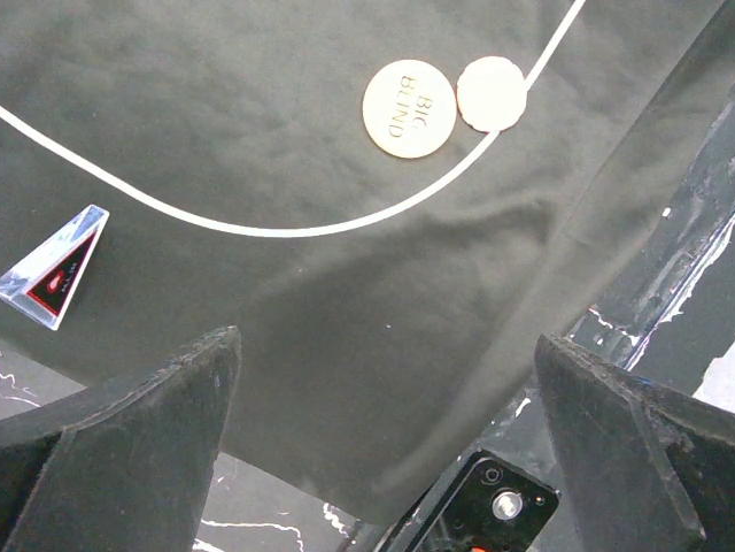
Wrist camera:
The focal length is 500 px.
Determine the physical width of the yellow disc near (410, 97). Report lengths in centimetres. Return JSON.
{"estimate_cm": 5.1}

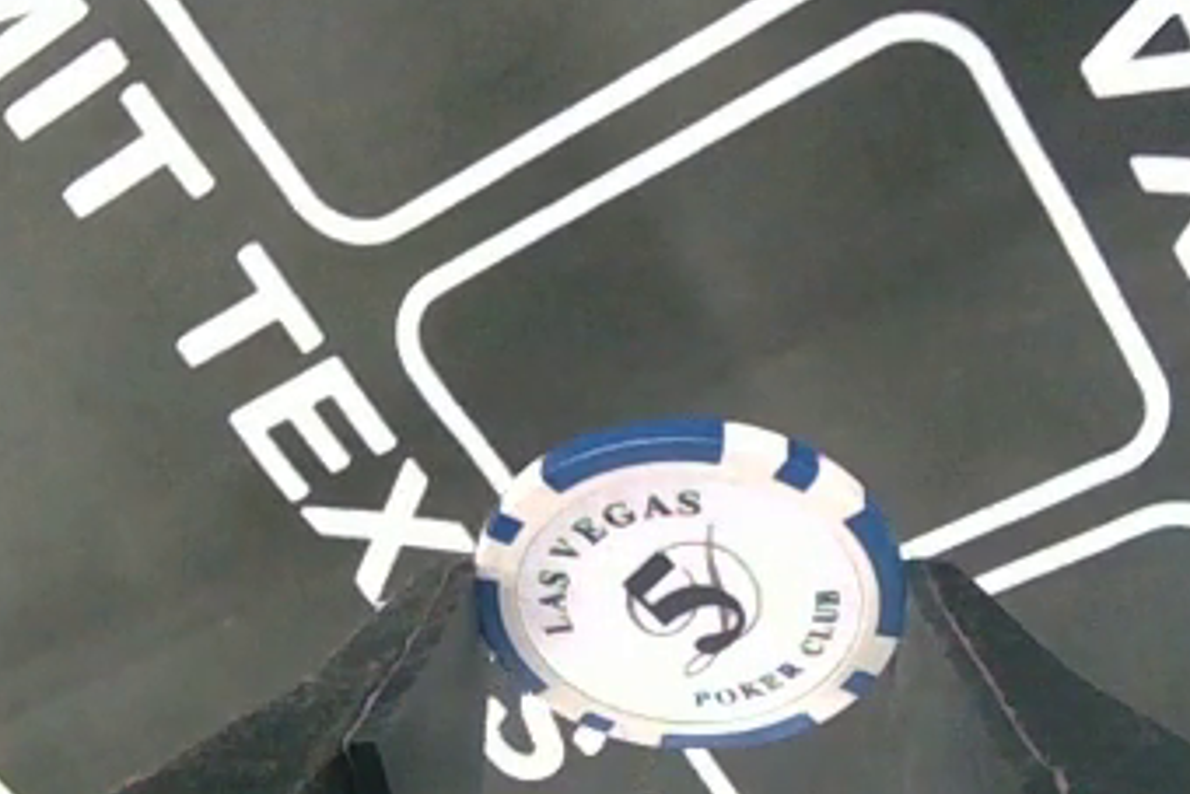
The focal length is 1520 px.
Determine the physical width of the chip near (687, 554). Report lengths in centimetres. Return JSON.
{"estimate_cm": 3.9}

